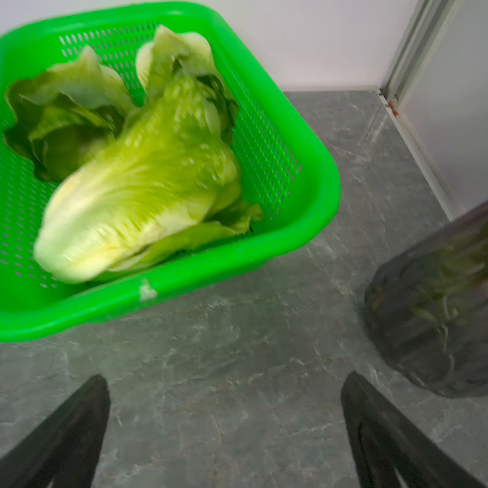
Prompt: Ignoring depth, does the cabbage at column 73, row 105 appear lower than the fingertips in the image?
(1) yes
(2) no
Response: 2

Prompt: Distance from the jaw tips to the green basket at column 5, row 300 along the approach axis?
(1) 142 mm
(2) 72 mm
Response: 2

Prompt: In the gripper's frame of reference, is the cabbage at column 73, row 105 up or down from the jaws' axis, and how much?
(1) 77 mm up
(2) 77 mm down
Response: 1

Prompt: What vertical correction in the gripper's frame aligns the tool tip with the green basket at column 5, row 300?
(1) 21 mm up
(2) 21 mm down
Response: 2

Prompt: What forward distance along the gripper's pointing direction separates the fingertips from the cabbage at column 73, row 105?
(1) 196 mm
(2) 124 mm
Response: 1

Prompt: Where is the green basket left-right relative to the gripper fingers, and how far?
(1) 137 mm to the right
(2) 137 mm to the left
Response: 2

